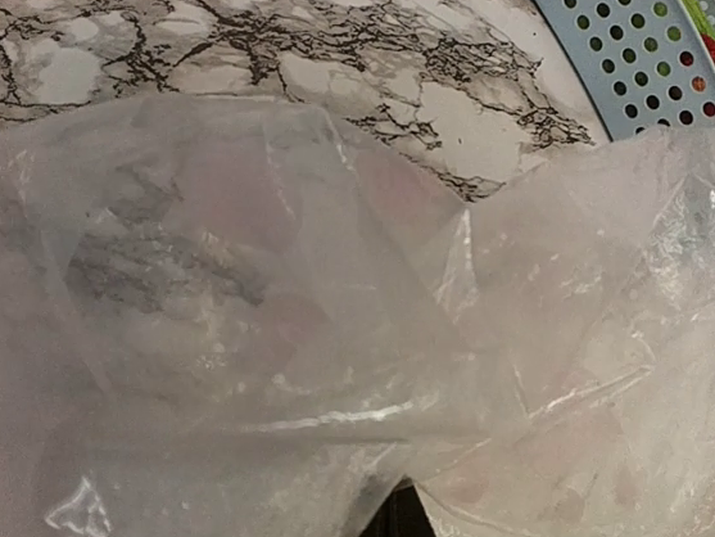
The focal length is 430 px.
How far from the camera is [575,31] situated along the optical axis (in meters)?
0.206

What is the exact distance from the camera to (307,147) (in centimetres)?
13.8

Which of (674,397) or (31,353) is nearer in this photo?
(31,353)

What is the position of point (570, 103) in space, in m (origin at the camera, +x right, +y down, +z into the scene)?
(0.121, -0.095, 0.215)

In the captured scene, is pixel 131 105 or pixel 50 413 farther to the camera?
pixel 131 105

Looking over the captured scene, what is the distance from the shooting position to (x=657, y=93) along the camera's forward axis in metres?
0.186

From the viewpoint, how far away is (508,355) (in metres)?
0.130

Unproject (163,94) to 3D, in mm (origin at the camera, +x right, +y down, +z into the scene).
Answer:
(-60, -53, 118)

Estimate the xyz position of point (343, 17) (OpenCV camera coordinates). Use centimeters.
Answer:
(-0.7, -9.9, 15.2)

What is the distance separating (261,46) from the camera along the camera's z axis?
0.135 meters

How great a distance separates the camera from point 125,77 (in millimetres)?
112

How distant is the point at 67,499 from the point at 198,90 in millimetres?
126

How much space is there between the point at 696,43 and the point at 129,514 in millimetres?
303

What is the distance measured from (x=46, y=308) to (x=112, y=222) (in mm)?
30

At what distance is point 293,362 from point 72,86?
108mm

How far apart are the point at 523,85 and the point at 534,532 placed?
0.200 meters

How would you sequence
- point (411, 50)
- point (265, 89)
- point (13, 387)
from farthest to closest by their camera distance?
point (411, 50)
point (265, 89)
point (13, 387)

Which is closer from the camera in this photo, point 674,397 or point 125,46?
point 125,46

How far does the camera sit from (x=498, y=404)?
123mm

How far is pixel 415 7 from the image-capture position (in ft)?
0.559

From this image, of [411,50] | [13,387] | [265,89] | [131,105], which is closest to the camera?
[13,387]

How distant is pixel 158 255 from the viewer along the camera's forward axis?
0.112 metres

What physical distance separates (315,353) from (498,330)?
58mm
